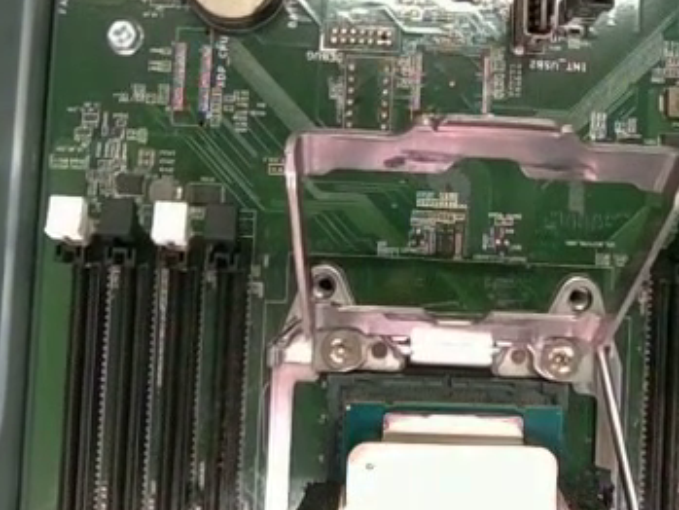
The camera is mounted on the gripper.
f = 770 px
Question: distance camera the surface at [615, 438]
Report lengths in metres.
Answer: around 0.163 m

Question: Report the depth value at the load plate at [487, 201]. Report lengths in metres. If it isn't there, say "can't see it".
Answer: around 0.168 m

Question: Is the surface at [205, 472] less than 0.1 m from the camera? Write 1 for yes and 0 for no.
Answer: 0

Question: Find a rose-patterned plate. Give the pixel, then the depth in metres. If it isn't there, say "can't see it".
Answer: can't see it

